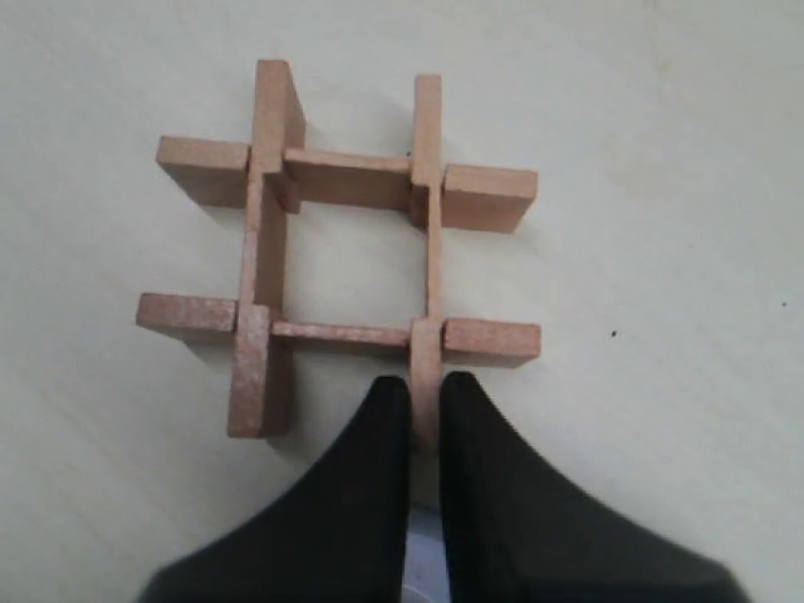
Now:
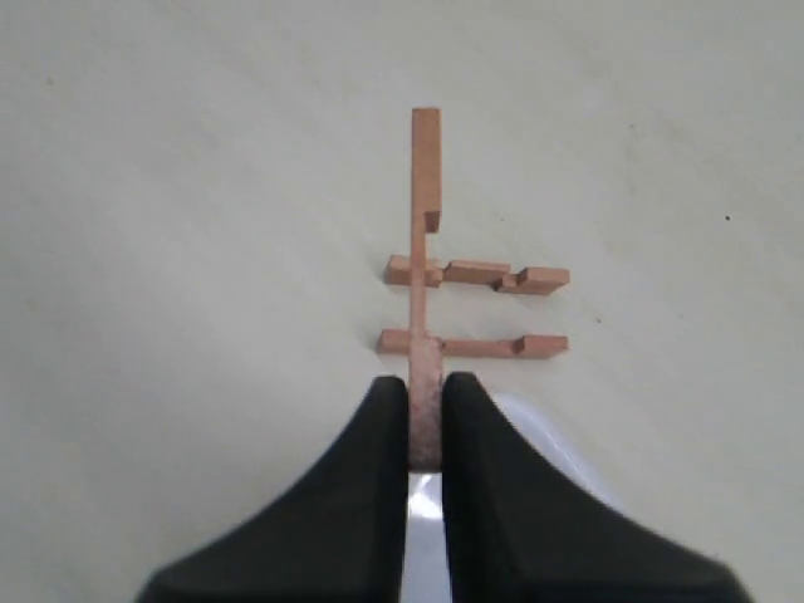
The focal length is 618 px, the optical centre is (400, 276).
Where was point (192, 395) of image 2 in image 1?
out of view
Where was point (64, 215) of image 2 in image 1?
out of view
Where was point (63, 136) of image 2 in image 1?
out of view
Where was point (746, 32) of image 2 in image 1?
out of view
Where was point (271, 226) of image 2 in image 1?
out of view
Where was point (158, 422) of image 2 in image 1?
out of view
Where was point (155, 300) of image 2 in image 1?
out of view
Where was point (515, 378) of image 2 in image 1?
hidden
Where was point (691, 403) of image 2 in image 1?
out of view
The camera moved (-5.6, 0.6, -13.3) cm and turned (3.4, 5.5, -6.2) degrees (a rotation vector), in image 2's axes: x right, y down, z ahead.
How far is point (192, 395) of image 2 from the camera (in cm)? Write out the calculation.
Same point in image 1: out of view, so can't triangulate
Depth ≈ 24.2 cm
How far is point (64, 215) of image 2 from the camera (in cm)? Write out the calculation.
Same point in image 1: out of view, so can't triangulate
Depth ≈ 25.4 cm
